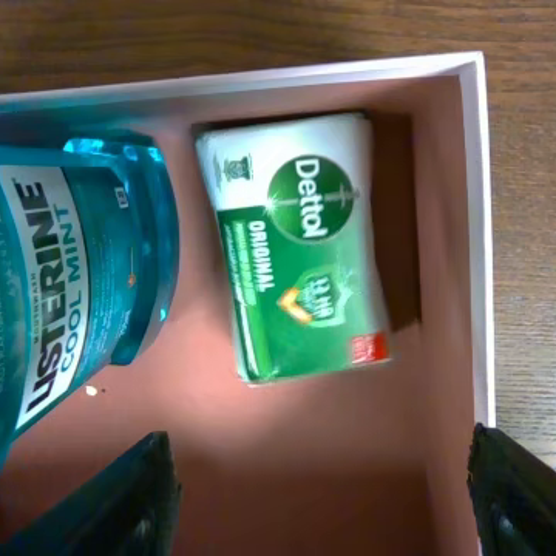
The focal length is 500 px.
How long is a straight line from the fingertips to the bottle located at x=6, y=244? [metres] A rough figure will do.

0.07 metres

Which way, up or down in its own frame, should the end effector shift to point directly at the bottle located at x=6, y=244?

up

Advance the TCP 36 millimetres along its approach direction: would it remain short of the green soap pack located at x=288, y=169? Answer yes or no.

yes

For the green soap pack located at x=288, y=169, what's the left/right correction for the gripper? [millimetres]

left 12 millimetres

